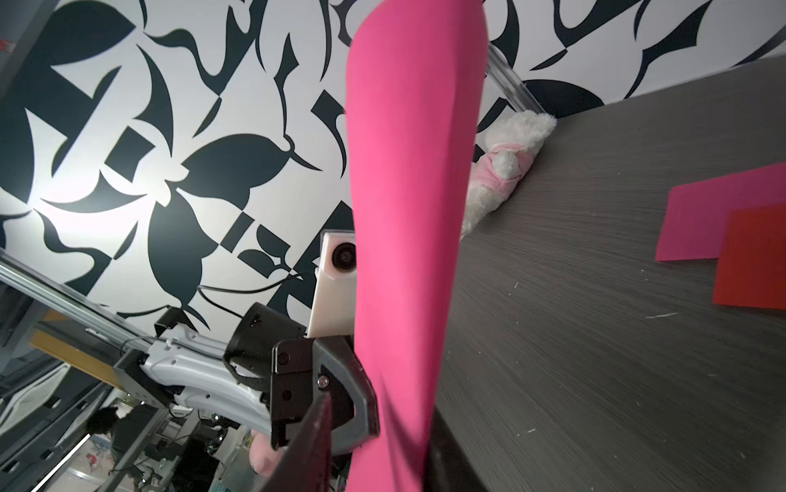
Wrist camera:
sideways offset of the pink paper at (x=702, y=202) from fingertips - right by 0.349 m
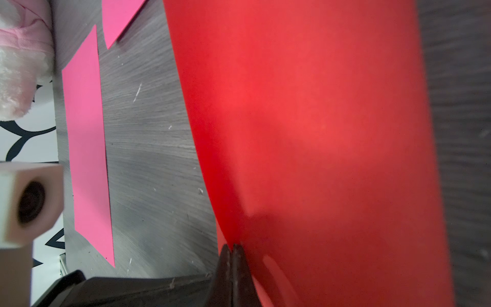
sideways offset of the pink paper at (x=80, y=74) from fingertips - left by 0.238 m
